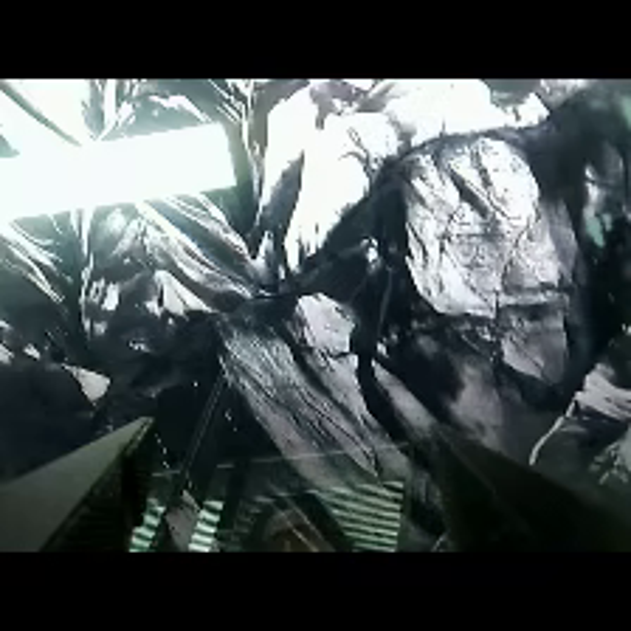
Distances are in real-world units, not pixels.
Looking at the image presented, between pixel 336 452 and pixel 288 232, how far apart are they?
125 mm

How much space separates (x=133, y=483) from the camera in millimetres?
175

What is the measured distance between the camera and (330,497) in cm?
36.2

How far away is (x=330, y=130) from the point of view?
0.26m

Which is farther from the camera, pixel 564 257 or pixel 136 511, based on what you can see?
pixel 564 257

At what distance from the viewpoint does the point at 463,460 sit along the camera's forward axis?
0.17 meters

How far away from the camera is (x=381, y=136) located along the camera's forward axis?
0.26 meters

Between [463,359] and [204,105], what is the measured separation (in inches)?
6.47

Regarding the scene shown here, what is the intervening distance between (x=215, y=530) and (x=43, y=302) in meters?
0.17

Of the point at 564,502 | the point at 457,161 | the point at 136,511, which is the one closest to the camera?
the point at 564,502

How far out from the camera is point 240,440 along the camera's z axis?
0.35 metres

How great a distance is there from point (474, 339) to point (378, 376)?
0.05 m

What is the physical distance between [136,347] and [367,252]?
0.416 feet

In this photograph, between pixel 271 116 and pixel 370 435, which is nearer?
pixel 271 116

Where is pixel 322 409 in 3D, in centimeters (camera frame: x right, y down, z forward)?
(2.5, 3.1, 33.4)

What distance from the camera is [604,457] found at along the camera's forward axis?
0.33 meters

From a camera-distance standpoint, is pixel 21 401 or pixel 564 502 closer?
pixel 564 502

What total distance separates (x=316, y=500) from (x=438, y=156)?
0.20 m

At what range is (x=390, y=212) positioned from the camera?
0.912 feet

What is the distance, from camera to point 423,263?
0.29 m

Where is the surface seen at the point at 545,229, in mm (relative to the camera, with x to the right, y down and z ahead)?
(114, -51, 272)

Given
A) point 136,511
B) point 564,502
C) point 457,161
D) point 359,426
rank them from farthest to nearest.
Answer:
point 359,426
point 457,161
point 136,511
point 564,502

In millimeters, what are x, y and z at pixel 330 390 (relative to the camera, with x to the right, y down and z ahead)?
(28, 20, 327)
